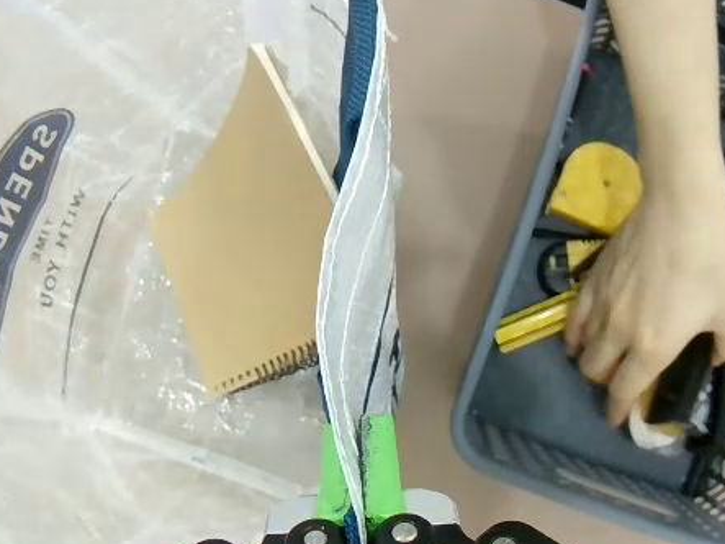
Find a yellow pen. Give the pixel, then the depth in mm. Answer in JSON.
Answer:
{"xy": [539, 323], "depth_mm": 366}

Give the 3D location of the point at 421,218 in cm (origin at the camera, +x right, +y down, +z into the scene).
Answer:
(4.1, -3.7, 41.3)

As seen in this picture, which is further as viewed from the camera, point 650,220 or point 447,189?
point 447,189

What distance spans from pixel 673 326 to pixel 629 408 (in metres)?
0.067

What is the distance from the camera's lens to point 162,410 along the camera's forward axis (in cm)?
35.4

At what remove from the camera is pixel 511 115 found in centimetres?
42.0

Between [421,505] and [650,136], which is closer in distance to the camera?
[421,505]

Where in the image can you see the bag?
[17, 240]

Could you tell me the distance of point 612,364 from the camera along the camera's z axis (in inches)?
12.76

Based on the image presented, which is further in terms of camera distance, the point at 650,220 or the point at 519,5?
the point at 519,5

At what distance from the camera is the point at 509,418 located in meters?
0.380

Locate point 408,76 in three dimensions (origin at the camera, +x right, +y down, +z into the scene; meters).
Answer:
(0.035, -0.149, 0.435)

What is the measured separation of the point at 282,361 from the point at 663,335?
0.665 feet

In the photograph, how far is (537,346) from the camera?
0.385 m

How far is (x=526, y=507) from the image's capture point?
14.50 inches

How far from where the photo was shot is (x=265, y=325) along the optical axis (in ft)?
1.019

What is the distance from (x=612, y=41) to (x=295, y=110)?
26.3 cm

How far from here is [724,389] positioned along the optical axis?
0.309 meters

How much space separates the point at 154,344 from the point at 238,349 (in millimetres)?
66
